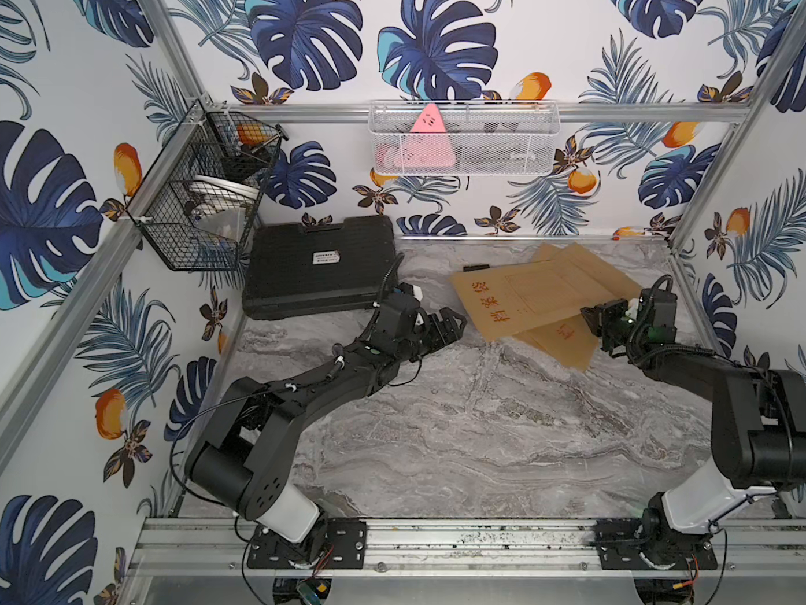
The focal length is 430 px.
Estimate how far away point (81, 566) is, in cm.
64.0
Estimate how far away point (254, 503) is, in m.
0.450
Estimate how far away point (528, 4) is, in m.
0.796
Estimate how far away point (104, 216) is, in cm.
69.0
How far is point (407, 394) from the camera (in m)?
0.947
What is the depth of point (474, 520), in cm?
79.3
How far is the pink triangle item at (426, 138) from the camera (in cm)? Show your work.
True size ≈ 12.0 cm
Edge pixels: (426, 108), (426, 167)
Size in the image = 167 - 108 = 59 px
Distance = focal length * true size / size in the image = 430 * 12.0 / 59 = 87.5 cm
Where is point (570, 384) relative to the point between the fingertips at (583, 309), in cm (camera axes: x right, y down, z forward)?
-3.0, 16.8, -0.5
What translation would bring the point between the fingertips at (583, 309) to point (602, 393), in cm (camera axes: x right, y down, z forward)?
3.6, 18.3, -2.1
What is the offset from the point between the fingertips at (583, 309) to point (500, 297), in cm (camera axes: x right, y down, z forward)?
-17.9, -2.6, 5.4
